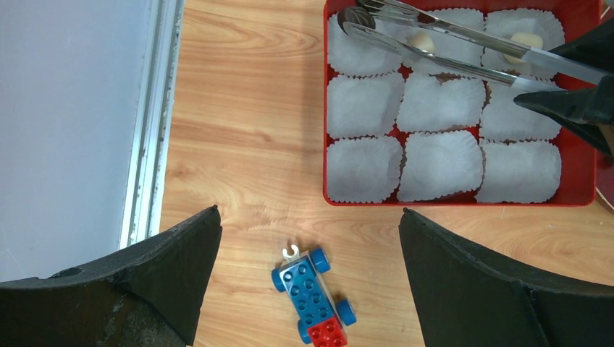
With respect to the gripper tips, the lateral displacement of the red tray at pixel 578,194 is 0.26 m right.
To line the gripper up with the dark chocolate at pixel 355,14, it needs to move 0.04 m right.
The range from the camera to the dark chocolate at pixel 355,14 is 0.31 m.
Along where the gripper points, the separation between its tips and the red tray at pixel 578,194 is 0.09 m.
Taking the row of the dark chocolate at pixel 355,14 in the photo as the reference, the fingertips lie below it.
